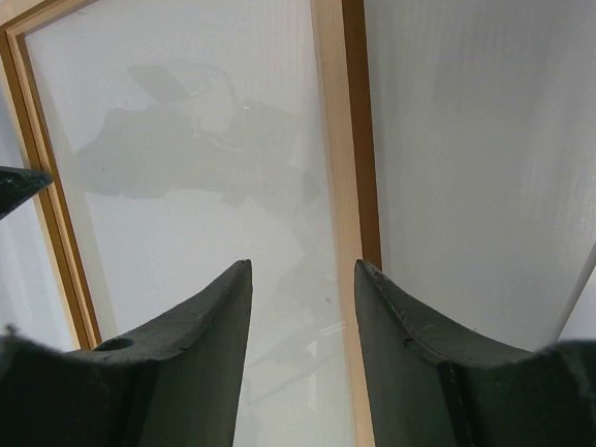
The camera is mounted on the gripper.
Which is closer to the camera if you compare the point at (x=314, y=310) and the point at (x=50, y=204)? Tell me briefly. Answer: Going with the point at (x=314, y=310).
Estimate the camera's range to the point at (x=310, y=294). Tell me briefly. Answer: About 24.3 centimeters from the camera.
depth check: the point at (x=282, y=383) vs the point at (x=334, y=59), which is farther
Tell me briefly. Answer: The point at (x=282, y=383) is further away.
Find the depth of the point at (x=314, y=401). Tell me briefly. Answer: Estimated at 26.5 centimeters.
Depth of the point at (x=307, y=87) from the viewer? Tell me briefly. Answer: I'd estimate 20.9 centimeters.
Any idea how far the point at (x=314, y=401) is from the point at (x=310, y=294)? Tell me briefly. Answer: Best guess: 7.7 centimeters.
